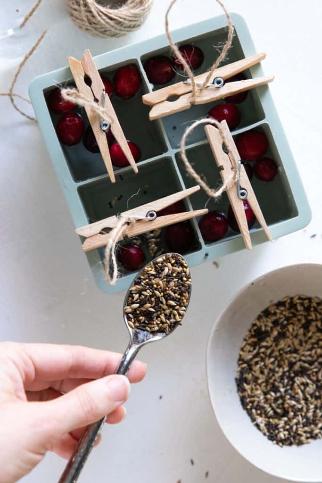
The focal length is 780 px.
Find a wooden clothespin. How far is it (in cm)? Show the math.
Location: (104, 103)
Opposite edges: (83, 53), (114, 181)
Size in the image = √((114 - 83)² + (181 - 53)²) = 132 px
True size ≈ 6.9 cm
Depth = focal length · true size / size in the image = 780 · 6.9 / 132 = 40.8 cm
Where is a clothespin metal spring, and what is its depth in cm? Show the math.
Location: (103, 122)
Opposite edges: (103, 88), (104, 132)
Size in the image = √((104 - 103)² + (132 - 88)²) = 44 px
True size ≈ 2.3 cm
Depth = focal length · true size / size in the image = 780 · 2.3 / 44 = 40.8 cm
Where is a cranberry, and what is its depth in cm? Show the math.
Location: (248, 217)
Opposite edges: (228, 223), (252, 211)
Size in the image = √((252 - 228)² + (223 - 211)²) = 27 px
True size ≈ 1.5 cm
Depth = focal length · true size / size in the image = 780 · 1.5 / 27 = 43.3 cm
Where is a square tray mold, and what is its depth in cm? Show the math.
Location: (166, 151)
Opposite edges: (43, 135), (294, 162)
Size in the image = √((294 - 43)² + (162 - 135)²) = 252 px
True size ≈ 13.9 cm
Depth = focal length · true size / size in the image = 780 · 13.9 / 252 = 43.0 cm
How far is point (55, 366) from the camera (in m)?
0.42
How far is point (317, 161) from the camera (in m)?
0.48
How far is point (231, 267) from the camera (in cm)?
47.8
